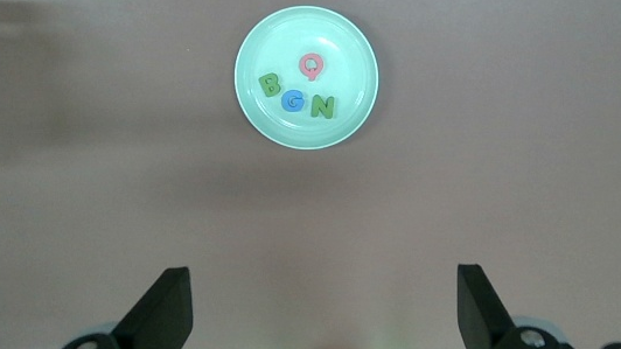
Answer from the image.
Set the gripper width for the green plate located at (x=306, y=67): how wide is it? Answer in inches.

The green plate located at (x=306, y=67): about 7.7in.

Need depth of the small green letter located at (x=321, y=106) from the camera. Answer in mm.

The depth is 647mm.

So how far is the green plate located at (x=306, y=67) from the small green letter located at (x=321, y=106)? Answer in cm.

Roughly 6.0cm in a straight line.

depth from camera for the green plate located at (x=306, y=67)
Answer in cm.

The camera is 64.0cm from the green plate located at (x=306, y=67).

